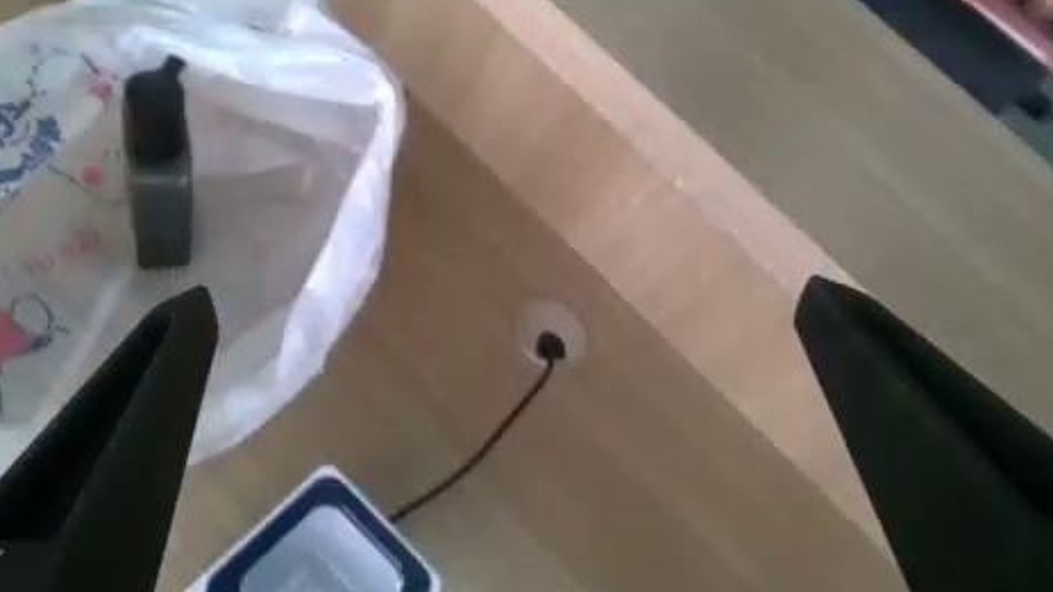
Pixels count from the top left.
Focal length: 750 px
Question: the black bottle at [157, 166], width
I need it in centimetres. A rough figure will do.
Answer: 4 centimetres

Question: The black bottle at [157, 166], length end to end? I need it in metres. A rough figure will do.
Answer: 0.12 metres

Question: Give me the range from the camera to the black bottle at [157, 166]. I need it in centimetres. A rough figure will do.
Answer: 42 centimetres

